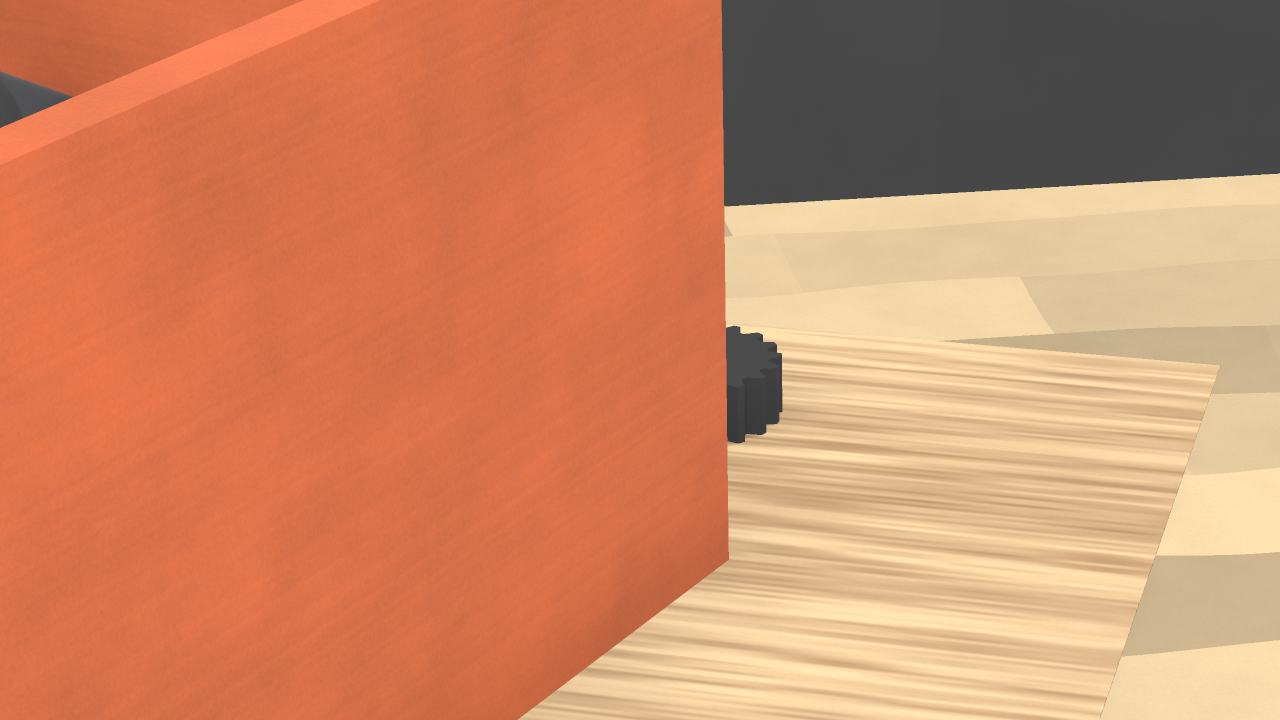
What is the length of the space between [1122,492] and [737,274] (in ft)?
0.590

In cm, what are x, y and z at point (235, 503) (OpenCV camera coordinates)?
(-7.5, 2.7, 63.6)

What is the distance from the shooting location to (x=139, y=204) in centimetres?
59.6

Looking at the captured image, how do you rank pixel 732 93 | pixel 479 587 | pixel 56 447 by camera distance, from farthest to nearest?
pixel 732 93 > pixel 479 587 > pixel 56 447

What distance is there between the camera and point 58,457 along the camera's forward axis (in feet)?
1.933

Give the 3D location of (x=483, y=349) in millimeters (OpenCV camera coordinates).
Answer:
(-32, -2, 700)

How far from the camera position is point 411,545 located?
2.266ft

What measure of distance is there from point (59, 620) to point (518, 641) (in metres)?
0.156

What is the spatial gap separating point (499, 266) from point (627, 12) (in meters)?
0.065

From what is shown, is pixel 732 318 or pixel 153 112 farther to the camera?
pixel 732 318

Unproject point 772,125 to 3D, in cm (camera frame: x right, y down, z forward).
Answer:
(5.2, -9.2, 135.4)

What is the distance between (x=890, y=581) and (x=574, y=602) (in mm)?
86

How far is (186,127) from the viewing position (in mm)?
603

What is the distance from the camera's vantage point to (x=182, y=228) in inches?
23.91

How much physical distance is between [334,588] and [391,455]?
29 mm

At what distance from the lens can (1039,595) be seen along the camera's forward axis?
79.0 cm

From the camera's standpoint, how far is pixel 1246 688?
2.449ft

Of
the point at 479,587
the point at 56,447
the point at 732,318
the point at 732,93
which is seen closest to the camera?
the point at 56,447

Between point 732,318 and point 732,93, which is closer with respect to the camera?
point 732,318

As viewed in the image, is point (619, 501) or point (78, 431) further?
point (619, 501)

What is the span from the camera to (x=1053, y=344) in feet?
3.056

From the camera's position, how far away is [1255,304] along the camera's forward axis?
95.5 centimetres

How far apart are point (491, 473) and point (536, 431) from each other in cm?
1.8
